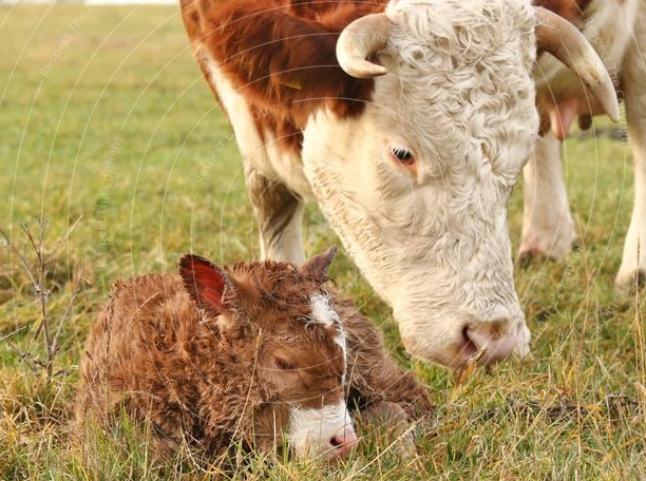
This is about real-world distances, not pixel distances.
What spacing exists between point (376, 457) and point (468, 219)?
1124mm

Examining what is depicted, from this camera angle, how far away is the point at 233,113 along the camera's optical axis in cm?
522

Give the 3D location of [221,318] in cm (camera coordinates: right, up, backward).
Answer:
(-33, -25, -350)

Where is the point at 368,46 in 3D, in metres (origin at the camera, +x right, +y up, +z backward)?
(0.18, 0.74, -4.11)

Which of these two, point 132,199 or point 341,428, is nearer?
point 341,428

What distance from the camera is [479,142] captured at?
419 cm

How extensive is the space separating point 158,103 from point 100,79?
1.75 metres

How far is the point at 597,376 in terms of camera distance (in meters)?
4.45

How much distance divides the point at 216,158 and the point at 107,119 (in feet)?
9.03

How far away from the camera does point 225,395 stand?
3439 mm

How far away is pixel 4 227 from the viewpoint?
672 centimetres

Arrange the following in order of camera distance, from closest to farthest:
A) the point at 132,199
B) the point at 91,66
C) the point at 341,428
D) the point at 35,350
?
1. the point at 341,428
2. the point at 35,350
3. the point at 132,199
4. the point at 91,66

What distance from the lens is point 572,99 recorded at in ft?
18.6

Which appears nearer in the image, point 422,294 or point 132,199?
point 422,294

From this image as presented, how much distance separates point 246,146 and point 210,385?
2.08 m

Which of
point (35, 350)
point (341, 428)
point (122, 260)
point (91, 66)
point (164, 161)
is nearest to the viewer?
point (341, 428)

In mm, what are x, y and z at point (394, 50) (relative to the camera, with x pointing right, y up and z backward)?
(280, 749, -4238)

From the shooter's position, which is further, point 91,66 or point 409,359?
point 91,66

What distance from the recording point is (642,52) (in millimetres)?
6586

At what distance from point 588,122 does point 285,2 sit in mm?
2378

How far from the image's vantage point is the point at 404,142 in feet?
13.9

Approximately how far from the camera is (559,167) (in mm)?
7295

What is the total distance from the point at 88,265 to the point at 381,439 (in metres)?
2.53
